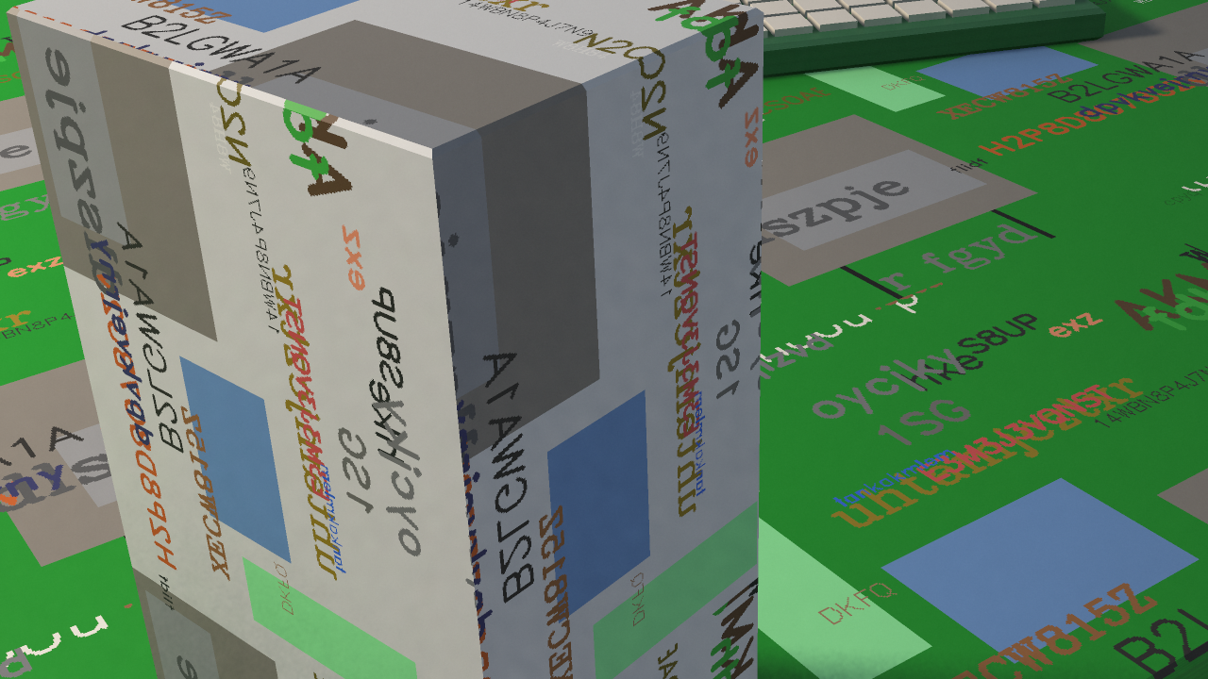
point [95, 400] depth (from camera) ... 27.7 centimeters.
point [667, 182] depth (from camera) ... 22.5 centimeters.
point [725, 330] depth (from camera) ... 24.8 centimeters.
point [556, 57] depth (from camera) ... 21.5 centimeters.
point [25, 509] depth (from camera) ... 41.2 centimeters.
